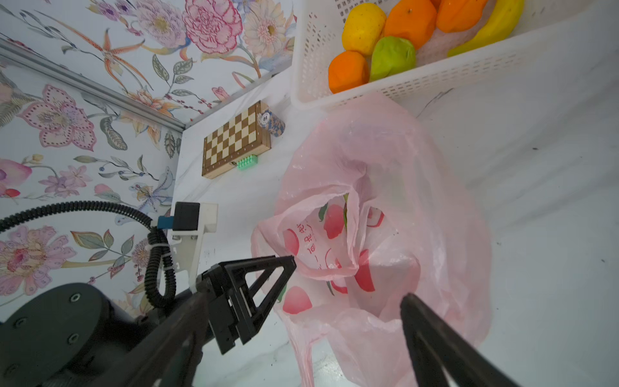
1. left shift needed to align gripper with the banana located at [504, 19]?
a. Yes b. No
b
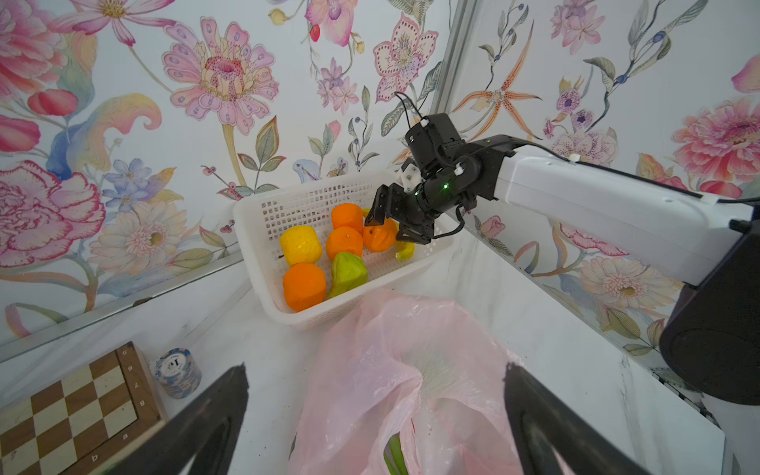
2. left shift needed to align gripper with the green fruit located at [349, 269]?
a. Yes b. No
a
